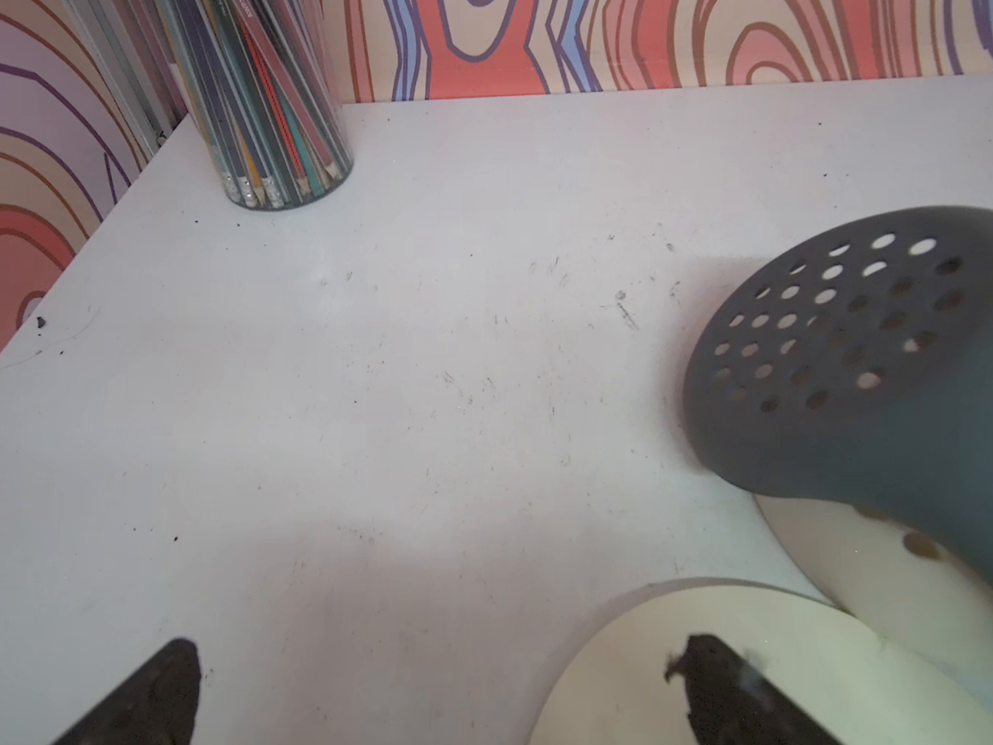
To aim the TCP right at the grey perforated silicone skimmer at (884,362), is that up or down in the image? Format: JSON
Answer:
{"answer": "up"}
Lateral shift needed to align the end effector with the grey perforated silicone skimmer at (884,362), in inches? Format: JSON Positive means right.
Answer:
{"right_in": 5}
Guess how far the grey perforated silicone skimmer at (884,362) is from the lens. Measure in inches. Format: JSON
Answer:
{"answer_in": 5}
